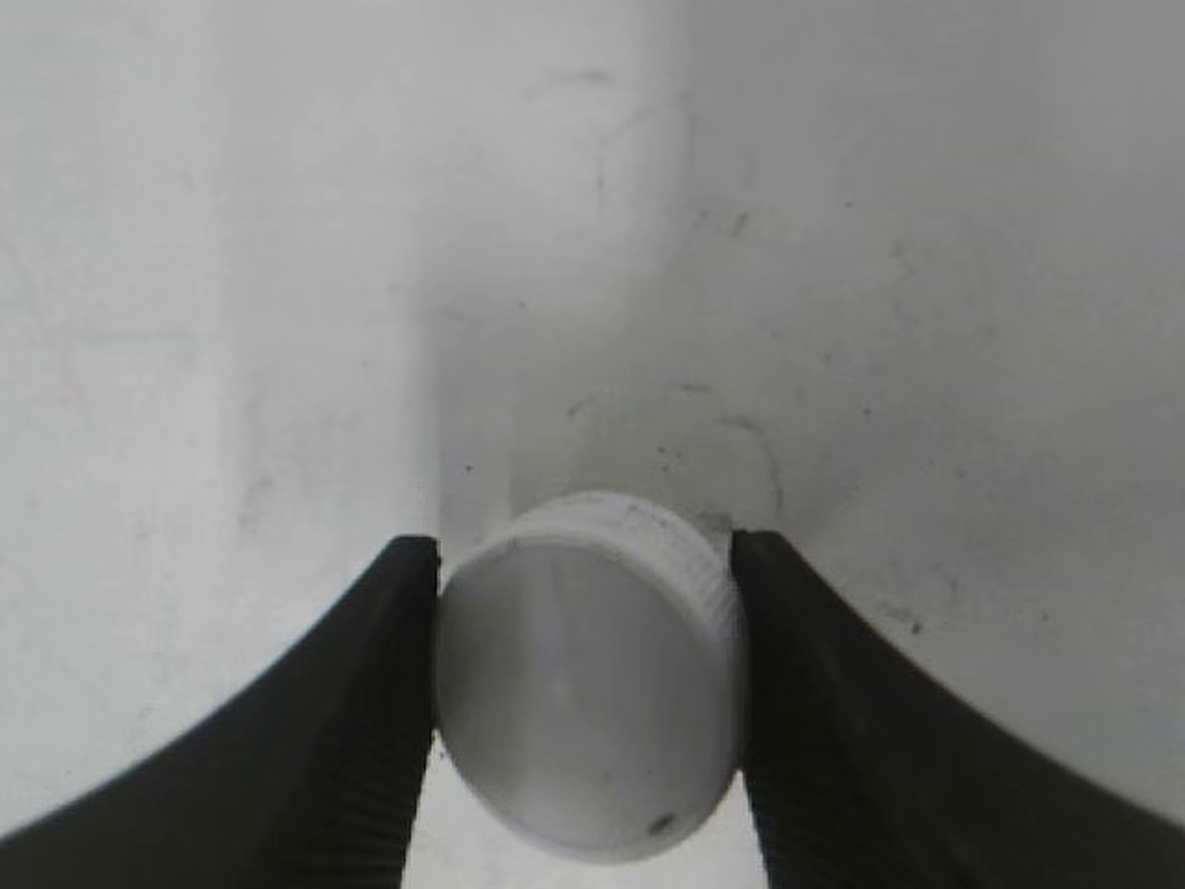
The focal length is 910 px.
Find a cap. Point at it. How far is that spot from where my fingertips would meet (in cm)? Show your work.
Where the fingertips would meet: at (588, 600), depth ≈ 12.1 cm
Cap: at (589, 693), depth ≈ 10.2 cm
Ahead = object depth - fingertip depth = 10.2 - 12.1 = -1.9 cm
Right of the fingertips ≈ 0.0 cm
Down from the fingertips ≈ 0.6 cm
Distance = sqrt(ahead^2 + right^2 + down^2) = sqrt((-1.9)^2 + 0.0^2 + 0.6^2) = 2.0 cm
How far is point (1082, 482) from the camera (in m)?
0.120
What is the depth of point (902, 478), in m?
0.124
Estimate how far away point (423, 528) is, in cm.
13.7
